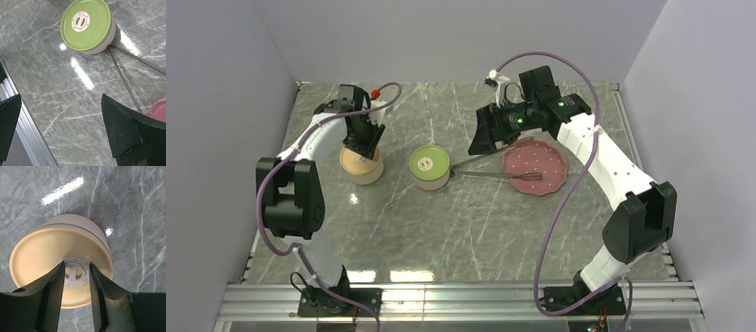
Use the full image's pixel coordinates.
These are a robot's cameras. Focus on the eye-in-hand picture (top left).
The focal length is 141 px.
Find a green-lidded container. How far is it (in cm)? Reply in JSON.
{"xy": [87, 22], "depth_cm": 29.8}
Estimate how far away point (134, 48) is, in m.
0.32
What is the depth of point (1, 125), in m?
0.10
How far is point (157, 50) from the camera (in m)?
0.29
